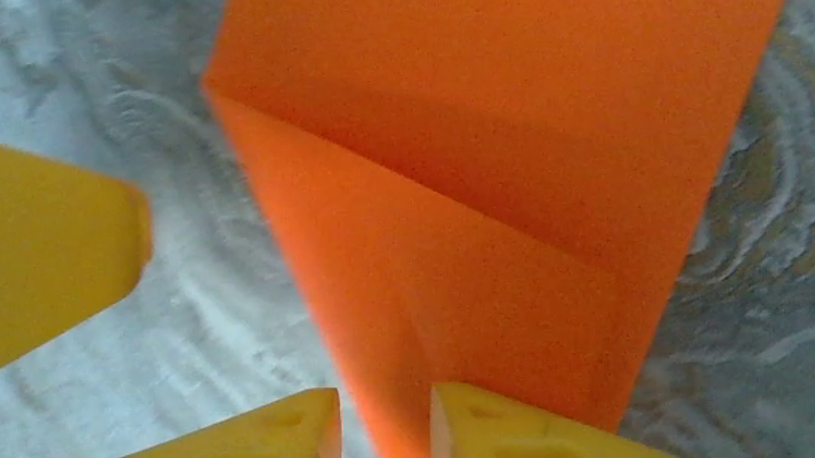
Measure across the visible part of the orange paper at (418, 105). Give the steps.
Actual size ≈ 9.9 cm
Opposite edges: (222, 29), (697, 214)
Size in the image = √((697 - 222)² + (214 - 29)²) = 510 px
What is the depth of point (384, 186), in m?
0.111
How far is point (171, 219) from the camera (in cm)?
14.2
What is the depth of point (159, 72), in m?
0.140
